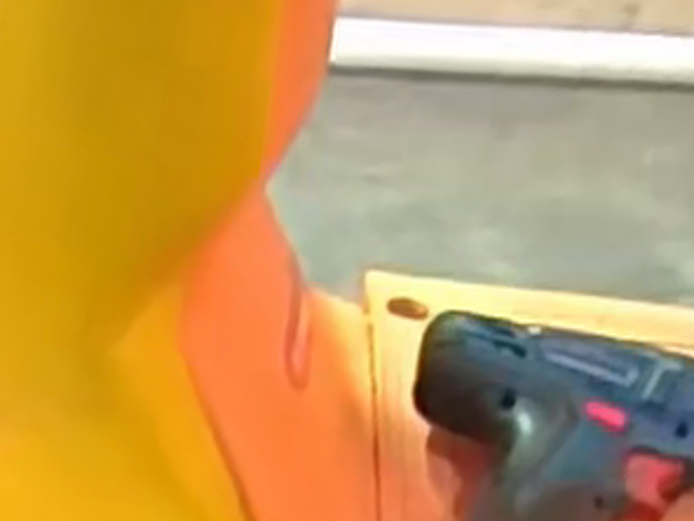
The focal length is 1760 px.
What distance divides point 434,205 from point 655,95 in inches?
9.97

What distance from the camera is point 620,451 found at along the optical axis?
65.7cm

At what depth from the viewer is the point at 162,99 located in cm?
51.2

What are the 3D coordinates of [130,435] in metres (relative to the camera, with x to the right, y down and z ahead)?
(-0.068, 0.055, 0.558)

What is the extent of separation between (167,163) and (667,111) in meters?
0.96

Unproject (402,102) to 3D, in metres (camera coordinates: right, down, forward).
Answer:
(0.044, -0.127, 1.411)

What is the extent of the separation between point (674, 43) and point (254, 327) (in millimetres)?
964

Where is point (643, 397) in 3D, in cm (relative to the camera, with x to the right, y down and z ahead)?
(11.3, 5.2, 66.1)

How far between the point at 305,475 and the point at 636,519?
4.88 inches

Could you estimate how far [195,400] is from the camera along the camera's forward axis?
0.57 metres

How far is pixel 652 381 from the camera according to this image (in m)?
0.66

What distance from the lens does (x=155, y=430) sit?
56.1 cm

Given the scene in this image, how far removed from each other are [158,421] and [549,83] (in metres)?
0.92

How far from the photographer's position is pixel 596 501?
617 mm

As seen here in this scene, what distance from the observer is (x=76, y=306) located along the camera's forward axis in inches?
20.83

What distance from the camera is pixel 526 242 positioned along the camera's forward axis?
1306mm

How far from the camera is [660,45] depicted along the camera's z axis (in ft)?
4.86
